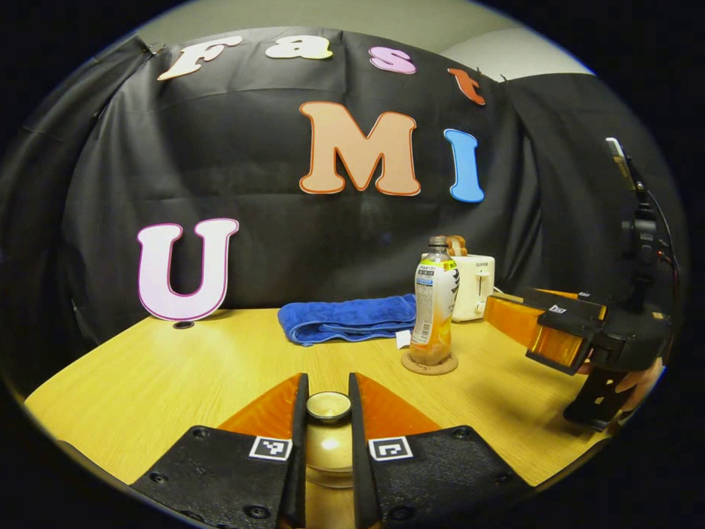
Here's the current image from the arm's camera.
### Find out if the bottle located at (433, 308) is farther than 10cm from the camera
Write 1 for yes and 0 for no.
1

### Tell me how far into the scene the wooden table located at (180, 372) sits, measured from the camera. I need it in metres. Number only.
0.252

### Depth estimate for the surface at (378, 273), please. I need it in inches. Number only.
29.1

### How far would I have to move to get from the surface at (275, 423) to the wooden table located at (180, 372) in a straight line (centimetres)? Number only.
28.9

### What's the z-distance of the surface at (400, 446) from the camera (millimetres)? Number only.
63

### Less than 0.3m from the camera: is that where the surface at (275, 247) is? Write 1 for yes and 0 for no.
0

